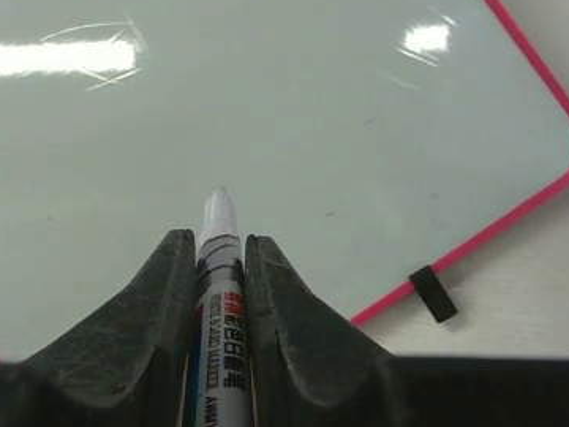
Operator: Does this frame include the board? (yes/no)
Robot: yes
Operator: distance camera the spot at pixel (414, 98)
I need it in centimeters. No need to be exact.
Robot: 37
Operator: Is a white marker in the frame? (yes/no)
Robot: yes
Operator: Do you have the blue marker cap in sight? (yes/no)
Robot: no
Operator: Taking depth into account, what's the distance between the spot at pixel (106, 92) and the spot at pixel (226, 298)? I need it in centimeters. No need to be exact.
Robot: 28
